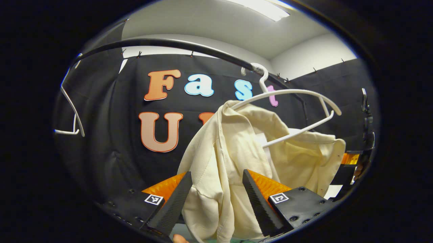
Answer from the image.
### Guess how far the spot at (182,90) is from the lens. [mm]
It's roughly 775 millimetres from the lens.

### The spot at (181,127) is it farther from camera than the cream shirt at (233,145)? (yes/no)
Yes

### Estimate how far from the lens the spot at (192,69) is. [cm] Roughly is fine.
It's roughly 86 centimetres from the lens.

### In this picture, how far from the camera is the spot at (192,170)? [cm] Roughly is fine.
The depth is 13 centimetres.

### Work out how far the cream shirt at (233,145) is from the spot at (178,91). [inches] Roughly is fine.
~30 inches

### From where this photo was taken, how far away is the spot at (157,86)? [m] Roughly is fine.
It's 0.72 metres away.

